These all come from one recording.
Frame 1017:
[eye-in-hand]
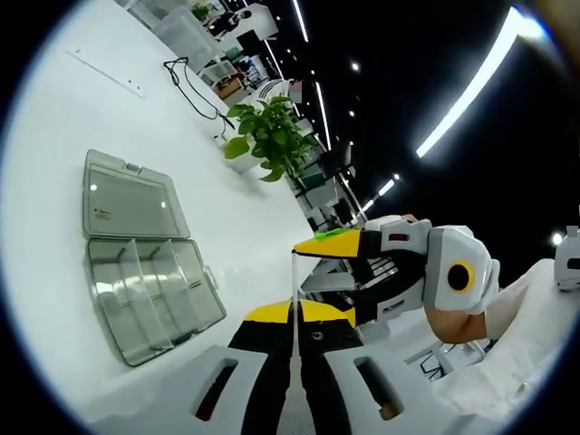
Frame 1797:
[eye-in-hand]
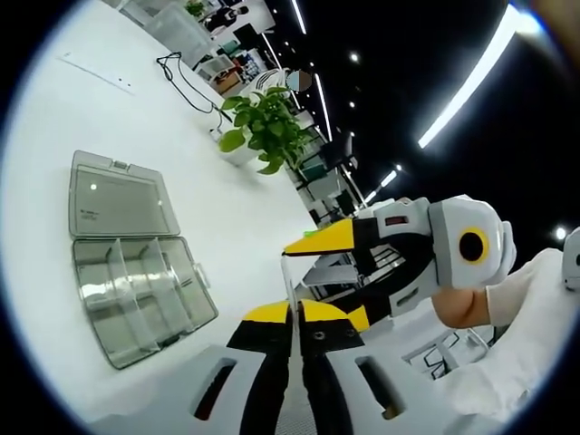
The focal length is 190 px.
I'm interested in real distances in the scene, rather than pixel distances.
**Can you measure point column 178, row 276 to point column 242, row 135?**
47.1 centimeters

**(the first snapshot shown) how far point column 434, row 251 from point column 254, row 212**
56.7 centimeters

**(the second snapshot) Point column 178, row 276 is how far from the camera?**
21.7 centimeters

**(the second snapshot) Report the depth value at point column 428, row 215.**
13.5 centimeters

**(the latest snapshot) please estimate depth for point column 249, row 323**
7.7 centimeters

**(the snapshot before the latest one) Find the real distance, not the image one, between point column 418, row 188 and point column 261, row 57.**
524.1 centimeters

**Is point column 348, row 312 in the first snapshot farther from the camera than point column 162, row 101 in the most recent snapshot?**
no

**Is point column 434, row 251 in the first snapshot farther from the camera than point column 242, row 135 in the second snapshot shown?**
no

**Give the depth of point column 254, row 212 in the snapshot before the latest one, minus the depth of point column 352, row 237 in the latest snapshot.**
51.4 centimeters

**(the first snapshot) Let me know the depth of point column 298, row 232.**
116.8 centimeters

